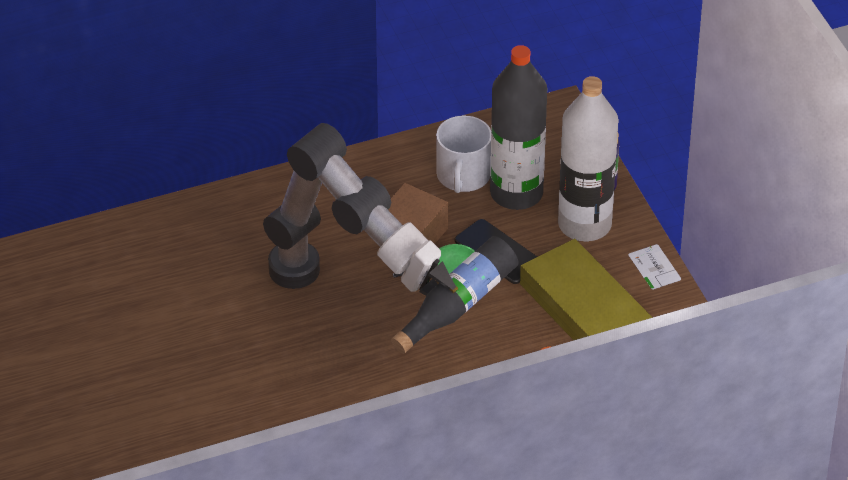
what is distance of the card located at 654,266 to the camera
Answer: roughly 15.8 feet
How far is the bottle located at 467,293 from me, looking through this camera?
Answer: roughly 14.8 feet
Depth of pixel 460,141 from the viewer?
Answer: roughly 16.3 feet
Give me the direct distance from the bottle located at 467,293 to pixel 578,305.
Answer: roughly 0.8 feet
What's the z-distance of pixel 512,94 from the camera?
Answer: roughly 15.5 feet
